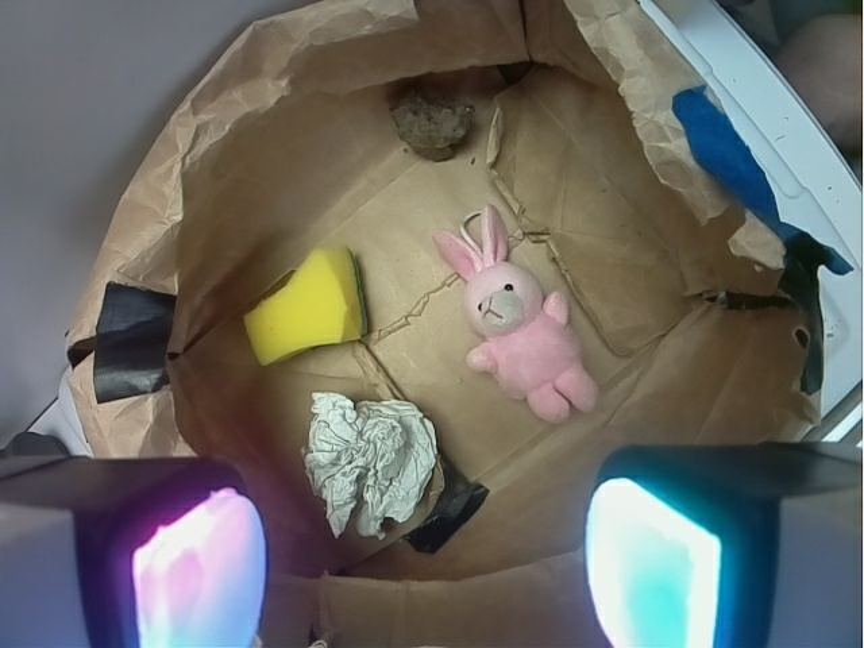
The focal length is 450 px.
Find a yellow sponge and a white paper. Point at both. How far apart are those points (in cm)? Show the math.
Yellow sponge: pixel (308, 304), depth ~ 20.8 cm
White paper: pixel (367, 461), depth ~ 20.3 cm
Gap in the image plane ~ 7.7 cm
Depth gap = 20.8 - 20.3 = 0.5 cm
Distance = sqrt(gap in the image plane**2 + depth gap**2) = sqrt(7.7**2 + 0.5**2) = 7.7 cm
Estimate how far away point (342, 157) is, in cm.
23.5
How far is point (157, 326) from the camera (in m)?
0.154
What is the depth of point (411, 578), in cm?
22.5
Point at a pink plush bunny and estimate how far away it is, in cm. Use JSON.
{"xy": [520, 331], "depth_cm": 20.4}
